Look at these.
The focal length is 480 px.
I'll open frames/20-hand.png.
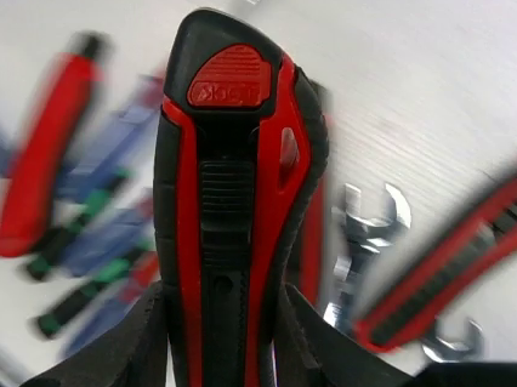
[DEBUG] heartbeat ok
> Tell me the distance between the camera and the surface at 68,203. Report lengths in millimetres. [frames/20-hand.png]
307
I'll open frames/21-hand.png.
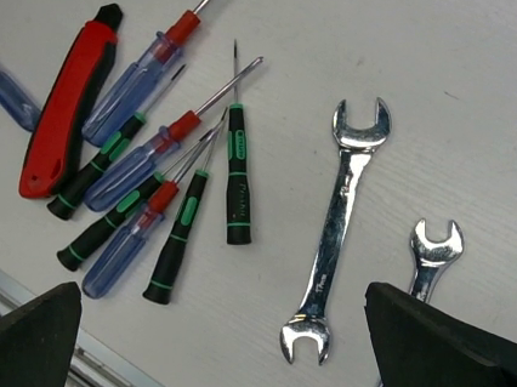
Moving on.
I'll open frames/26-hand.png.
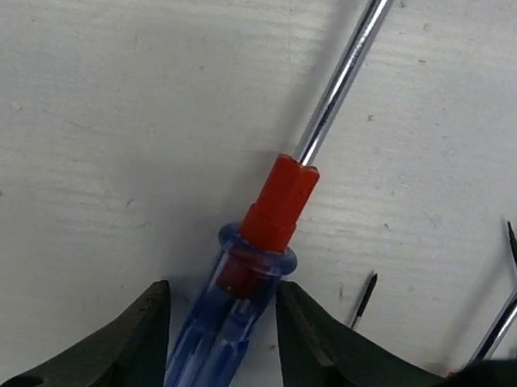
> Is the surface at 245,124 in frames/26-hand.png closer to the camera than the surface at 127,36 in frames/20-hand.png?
Yes
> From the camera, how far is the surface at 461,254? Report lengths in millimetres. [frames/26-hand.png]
155
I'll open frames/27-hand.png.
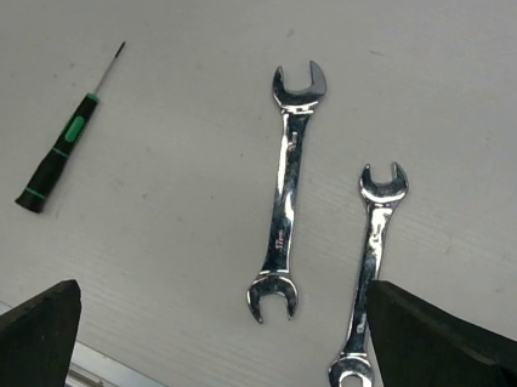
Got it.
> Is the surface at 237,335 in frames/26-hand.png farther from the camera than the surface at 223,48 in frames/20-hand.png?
Yes
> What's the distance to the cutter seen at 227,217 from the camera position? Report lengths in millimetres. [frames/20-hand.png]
113
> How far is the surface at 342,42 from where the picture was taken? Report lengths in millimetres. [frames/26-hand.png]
135
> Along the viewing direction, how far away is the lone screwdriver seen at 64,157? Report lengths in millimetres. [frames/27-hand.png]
345
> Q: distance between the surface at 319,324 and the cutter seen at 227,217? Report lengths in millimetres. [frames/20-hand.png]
32
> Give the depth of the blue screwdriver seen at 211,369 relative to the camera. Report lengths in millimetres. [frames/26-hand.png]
146
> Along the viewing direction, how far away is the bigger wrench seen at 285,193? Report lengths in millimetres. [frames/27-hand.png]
333
